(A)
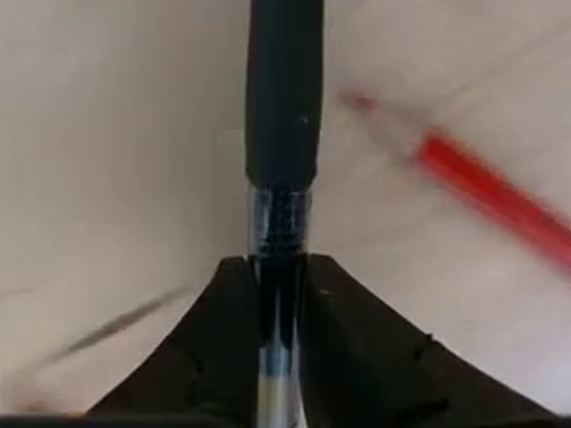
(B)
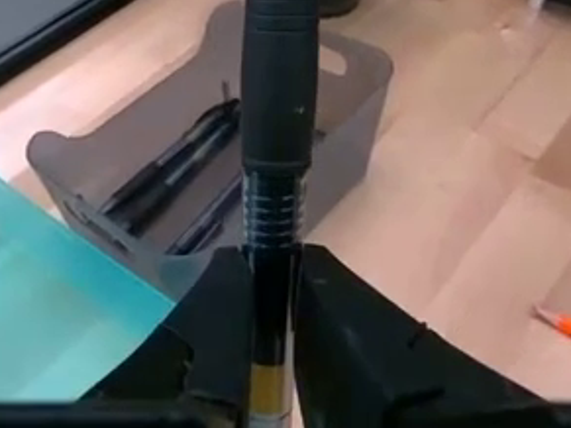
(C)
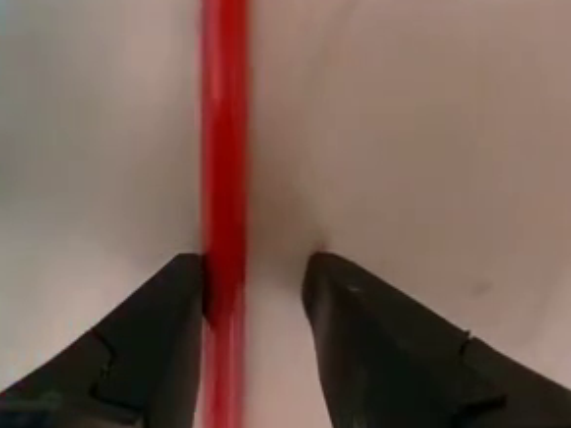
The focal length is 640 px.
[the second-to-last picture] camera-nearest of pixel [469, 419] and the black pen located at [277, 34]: pixel [469, 419]
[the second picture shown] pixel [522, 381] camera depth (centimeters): 34.8
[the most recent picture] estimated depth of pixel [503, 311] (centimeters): 11.3
